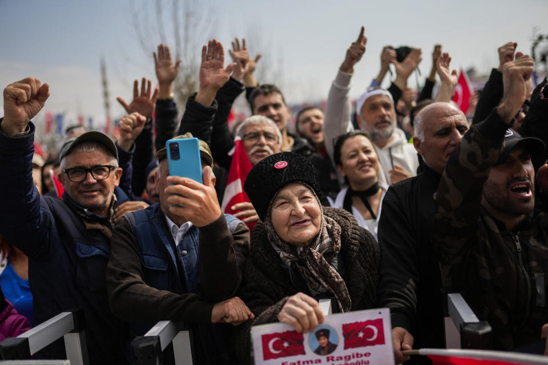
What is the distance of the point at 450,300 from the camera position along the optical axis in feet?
6.28

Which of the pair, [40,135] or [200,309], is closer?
[200,309]

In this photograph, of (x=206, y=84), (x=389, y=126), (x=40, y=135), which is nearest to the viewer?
(x=206, y=84)

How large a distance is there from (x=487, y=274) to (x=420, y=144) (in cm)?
95

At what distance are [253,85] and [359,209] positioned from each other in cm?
259

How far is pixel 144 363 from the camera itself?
5.49 feet

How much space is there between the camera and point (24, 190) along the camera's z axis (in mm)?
2086

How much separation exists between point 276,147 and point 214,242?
2.02 m

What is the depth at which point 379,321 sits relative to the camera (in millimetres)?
1621

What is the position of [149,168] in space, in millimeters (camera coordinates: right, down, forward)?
(-1264, -142, 4105)

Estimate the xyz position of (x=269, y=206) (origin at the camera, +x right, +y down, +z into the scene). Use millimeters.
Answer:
(-24, 133, 2271)

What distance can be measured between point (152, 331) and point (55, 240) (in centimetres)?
95

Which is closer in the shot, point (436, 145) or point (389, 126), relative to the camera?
point (436, 145)

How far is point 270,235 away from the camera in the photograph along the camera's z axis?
2258mm

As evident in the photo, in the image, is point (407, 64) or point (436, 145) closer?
point (436, 145)

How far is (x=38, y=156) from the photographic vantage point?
17.8 feet

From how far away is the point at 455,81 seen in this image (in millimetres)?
4129

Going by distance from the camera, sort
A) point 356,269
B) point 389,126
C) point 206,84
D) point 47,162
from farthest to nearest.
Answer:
1. point 47,162
2. point 389,126
3. point 206,84
4. point 356,269

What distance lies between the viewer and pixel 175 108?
13.5ft

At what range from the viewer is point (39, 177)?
174 inches

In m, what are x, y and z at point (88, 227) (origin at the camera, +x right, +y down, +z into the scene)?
(-1.13, 0.27, 2.46)

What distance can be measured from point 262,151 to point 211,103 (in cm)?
62

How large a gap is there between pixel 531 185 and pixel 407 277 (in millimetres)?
782
